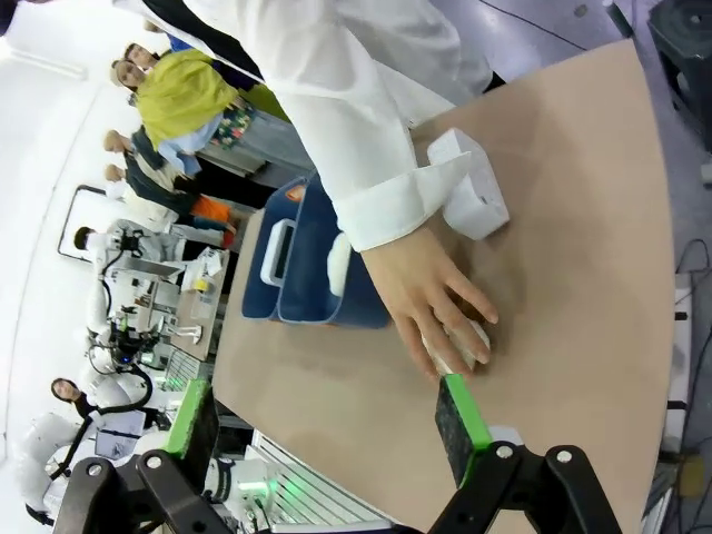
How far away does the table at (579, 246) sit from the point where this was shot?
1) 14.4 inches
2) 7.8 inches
1) 14.4 inches
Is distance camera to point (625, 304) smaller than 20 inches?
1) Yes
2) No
1) Yes
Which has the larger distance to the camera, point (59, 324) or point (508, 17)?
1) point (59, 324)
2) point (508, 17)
1) point (59, 324)
